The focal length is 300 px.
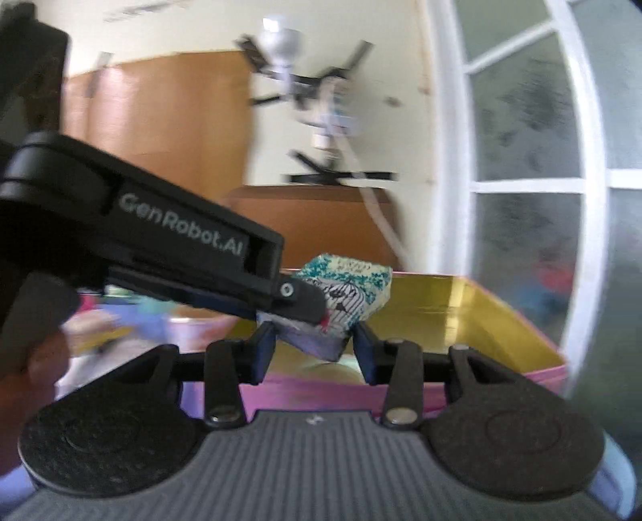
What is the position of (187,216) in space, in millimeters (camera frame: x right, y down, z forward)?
(-27, -9, 62)

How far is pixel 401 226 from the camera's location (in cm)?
64.2

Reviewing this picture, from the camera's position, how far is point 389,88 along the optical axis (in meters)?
0.593

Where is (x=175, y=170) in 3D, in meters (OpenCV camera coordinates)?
(-0.277, -0.178, 0.548)

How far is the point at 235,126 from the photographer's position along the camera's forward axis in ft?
1.805

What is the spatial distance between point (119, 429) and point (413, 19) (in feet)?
2.960

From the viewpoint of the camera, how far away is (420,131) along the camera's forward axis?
618 mm

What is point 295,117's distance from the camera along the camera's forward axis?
57.2cm

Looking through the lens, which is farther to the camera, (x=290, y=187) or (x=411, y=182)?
(x=411, y=182)

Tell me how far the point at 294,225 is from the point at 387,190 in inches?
8.53

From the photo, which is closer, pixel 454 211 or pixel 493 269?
pixel 493 269

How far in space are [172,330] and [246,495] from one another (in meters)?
0.315

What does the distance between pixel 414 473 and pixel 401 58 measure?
2.555ft

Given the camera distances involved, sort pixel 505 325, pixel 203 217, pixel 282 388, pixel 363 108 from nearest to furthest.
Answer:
pixel 203 217 → pixel 282 388 → pixel 505 325 → pixel 363 108

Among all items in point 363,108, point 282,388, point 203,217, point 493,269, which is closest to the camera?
point 203,217

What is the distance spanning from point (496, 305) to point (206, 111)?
2.018 feet

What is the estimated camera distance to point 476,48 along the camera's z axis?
46.2cm

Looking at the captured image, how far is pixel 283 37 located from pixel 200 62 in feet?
0.677

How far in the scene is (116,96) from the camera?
494 mm

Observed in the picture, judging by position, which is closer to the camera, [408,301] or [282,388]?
[282,388]

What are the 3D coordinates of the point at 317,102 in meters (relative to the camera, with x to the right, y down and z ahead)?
(0.011, -0.327, 0.572)

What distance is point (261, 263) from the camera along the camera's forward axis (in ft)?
0.261

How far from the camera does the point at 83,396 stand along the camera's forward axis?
5.0 cm
